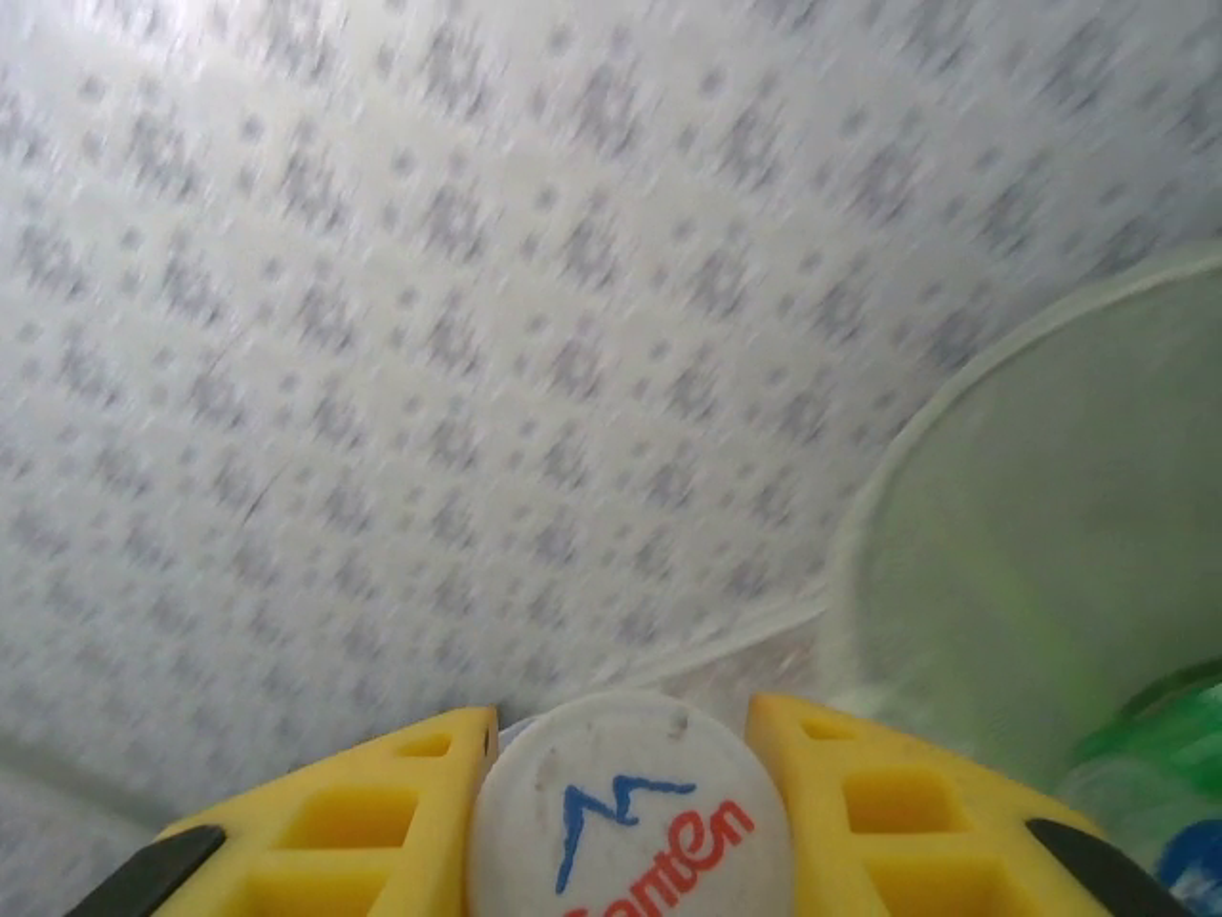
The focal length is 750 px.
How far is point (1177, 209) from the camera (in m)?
0.463
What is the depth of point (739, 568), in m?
0.656
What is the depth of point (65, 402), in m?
0.543
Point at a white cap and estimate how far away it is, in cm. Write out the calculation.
Position in the image: (625, 807)
Endpoints: (476, 804), (781, 804)
Size in pixels = 781 - 476 = 305 px
Actual size ~ 2.8 cm
Depth = focal length * actual size / size in pixels = 750 * 2.8 / 305 = 6.9 cm
